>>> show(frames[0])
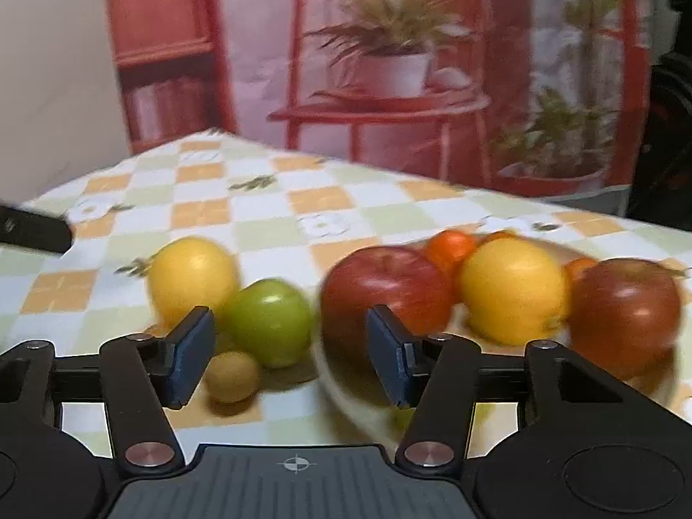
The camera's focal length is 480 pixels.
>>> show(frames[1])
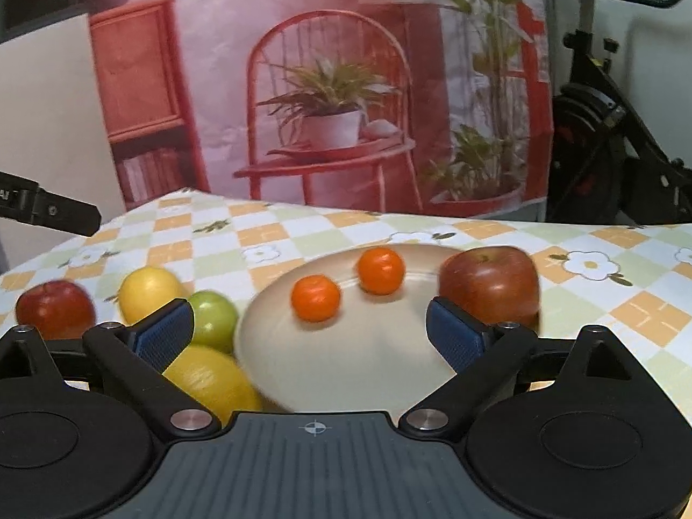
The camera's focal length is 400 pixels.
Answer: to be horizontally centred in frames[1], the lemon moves right.
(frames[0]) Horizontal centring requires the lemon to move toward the left.
